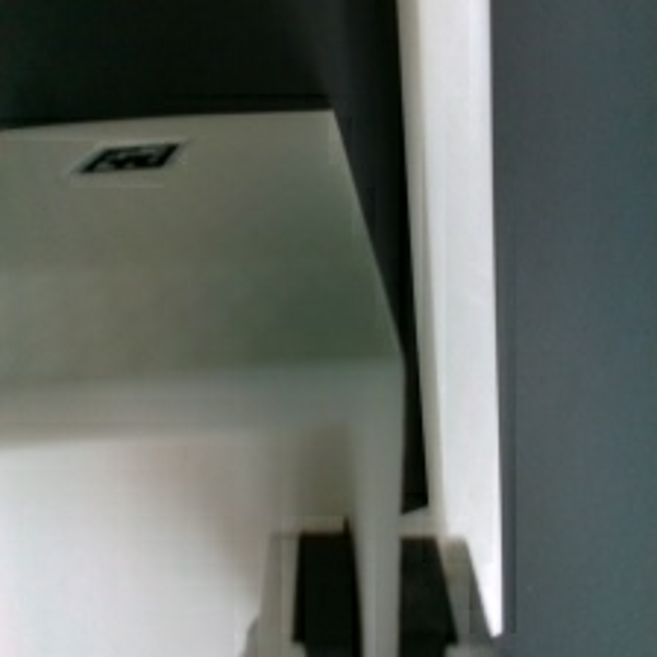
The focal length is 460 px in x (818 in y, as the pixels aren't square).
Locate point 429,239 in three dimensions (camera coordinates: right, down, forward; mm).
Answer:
(31, -15, 150)

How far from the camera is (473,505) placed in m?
0.171

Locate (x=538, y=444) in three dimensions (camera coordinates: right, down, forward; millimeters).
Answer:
(89, 30, 201)

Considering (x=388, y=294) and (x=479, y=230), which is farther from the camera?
(x=388, y=294)

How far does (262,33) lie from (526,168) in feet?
0.334

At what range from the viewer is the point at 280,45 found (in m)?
0.161

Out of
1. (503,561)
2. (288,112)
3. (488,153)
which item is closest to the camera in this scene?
(488,153)

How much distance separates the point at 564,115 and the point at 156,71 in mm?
148

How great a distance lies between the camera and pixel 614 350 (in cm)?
19.5

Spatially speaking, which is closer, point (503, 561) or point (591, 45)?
point (591, 45)

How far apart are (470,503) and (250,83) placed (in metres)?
0.116

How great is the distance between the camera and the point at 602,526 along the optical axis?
0.700ft

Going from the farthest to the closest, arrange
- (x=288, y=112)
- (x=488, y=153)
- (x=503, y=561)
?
(x=503, y=561), (x=288, y=112), (x=488, y=153)

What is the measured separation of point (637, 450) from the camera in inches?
8.14

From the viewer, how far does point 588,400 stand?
199 mm

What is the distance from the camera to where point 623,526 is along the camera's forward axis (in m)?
0.214

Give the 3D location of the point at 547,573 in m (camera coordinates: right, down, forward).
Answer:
(0.099, 0.065, 0.216)

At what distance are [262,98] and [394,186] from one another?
52 millimetres

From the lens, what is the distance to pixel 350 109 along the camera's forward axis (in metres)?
0.167

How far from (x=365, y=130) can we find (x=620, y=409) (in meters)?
0.132

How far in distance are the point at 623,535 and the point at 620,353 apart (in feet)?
0.176

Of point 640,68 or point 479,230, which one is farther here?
point 640,68

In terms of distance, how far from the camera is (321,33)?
162 millimetres
